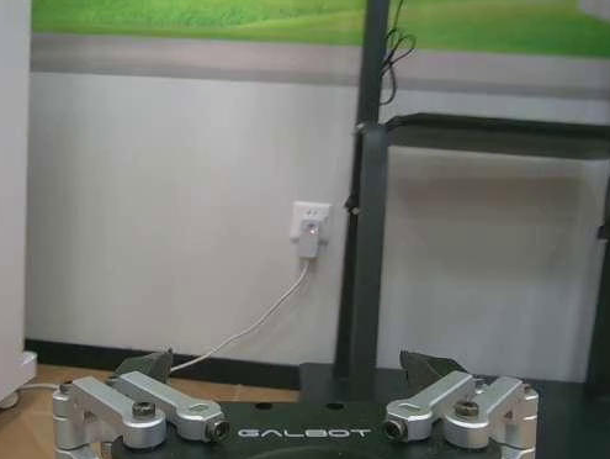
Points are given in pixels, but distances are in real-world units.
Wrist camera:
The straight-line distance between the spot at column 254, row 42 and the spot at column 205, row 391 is 76.7 centimeters.
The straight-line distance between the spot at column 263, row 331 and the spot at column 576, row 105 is 82.9 centimeters.
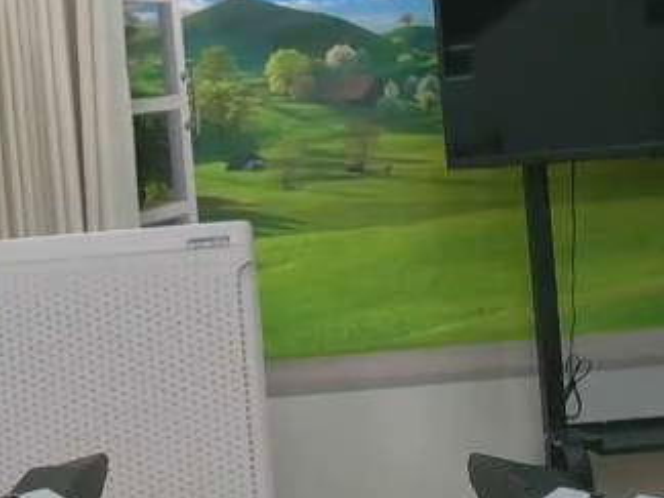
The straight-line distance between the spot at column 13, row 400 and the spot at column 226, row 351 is 37.0 centimeters.
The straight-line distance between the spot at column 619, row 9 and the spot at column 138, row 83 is 103.2 centimeters.
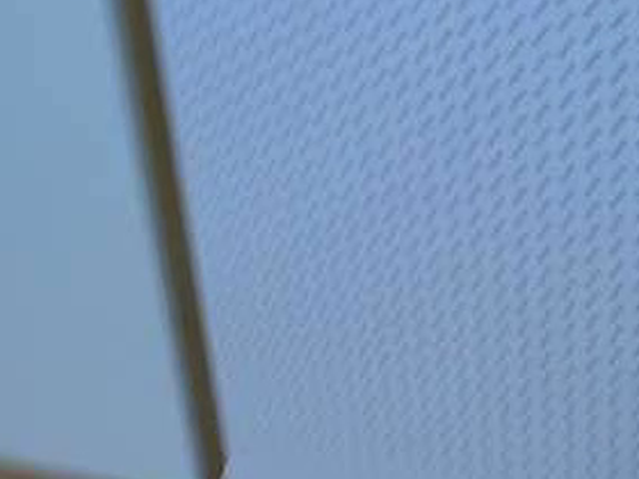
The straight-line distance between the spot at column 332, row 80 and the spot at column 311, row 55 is 2.3 centimeters.
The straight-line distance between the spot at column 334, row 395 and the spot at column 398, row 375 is 6.8 centimeters.
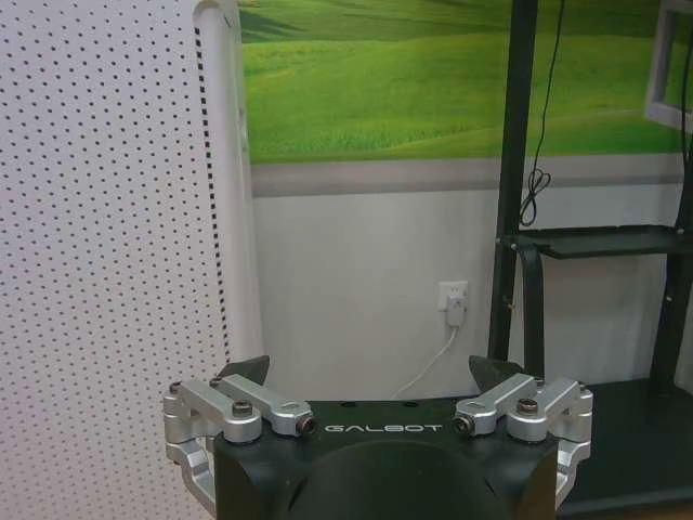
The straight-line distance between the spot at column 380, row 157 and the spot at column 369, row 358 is 56.9 centimeters.
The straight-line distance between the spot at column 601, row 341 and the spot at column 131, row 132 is 137.2 centimeters.
